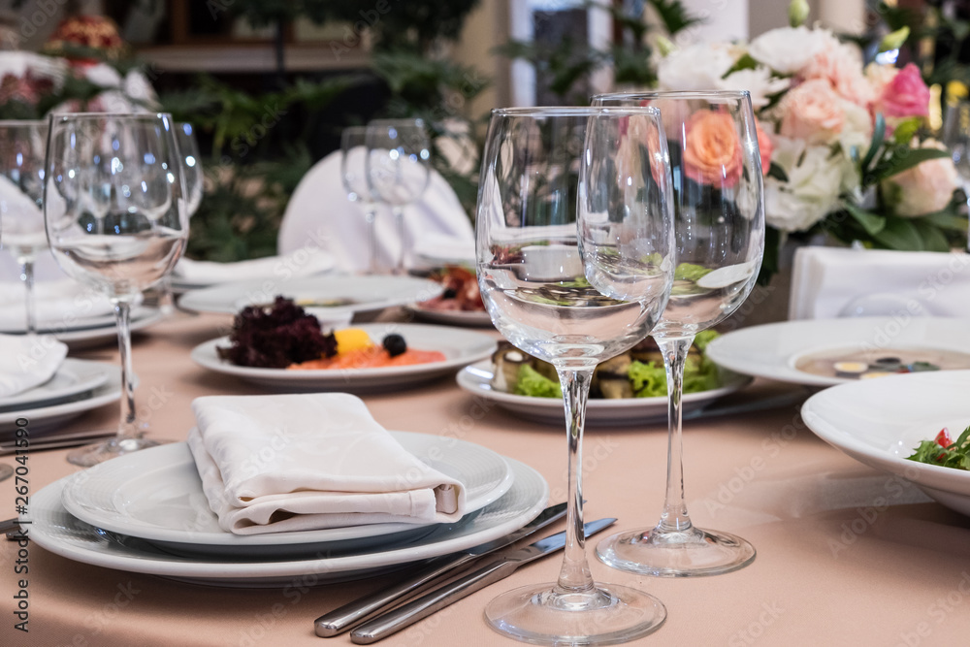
Q: The wine glass located at (697, 301) length? Report lengths in inches.
A: Around 9.5 in long.
Q: The plate of food located at (337, 352) length? Report lengths in inches.
A: Around 8.7 in long.
Q: The dinner plate located at (281, 571) length? Report lengths in inches.
A: Around 9.5 in long.
Q: the plate of food located at (337, 352) or the cloth napkin located at (310, 467) nearer to camera
A: The cloth napkin is nearer the lens.
